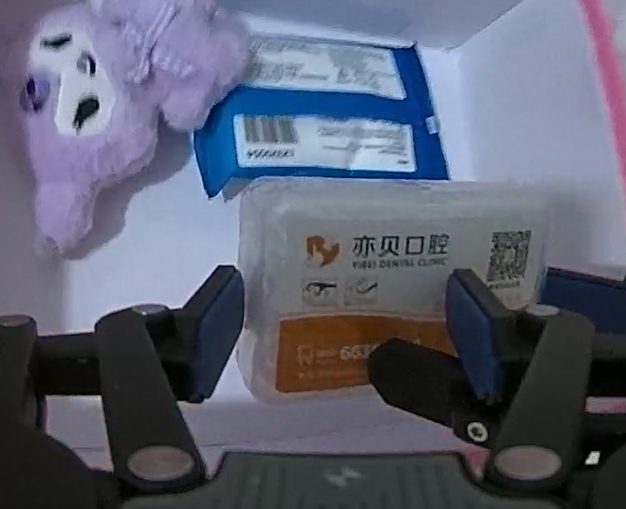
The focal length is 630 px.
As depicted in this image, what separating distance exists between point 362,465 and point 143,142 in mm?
181

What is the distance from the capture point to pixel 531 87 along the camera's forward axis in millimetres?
280

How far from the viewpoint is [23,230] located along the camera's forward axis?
0.227m

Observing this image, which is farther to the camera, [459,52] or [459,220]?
[459,52]

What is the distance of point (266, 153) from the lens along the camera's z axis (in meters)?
0.250

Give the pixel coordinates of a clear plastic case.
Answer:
(393, 282)

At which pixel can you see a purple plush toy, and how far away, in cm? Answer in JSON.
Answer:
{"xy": [108, 89], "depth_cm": 21.2}

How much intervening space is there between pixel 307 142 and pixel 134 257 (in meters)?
0.086

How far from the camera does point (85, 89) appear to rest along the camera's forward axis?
21.0 centimetres

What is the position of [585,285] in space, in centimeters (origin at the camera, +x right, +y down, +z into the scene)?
(8.4, 1.2, 18.2)

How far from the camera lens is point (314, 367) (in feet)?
0.479

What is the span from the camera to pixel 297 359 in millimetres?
144

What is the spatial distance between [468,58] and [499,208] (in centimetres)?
19.8

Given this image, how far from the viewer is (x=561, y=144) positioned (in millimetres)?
264

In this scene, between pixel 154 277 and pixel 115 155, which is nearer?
pixel 115 155

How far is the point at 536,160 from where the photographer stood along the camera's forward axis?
27.9 cm

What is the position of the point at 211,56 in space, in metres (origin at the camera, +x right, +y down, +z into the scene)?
(-0.039, -0.074, 0.227)

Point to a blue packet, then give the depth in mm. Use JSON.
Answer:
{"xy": [326, 131], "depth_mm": 266}

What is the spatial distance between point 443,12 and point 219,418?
0.714 ft

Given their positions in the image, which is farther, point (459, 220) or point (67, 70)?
point (67, 70)
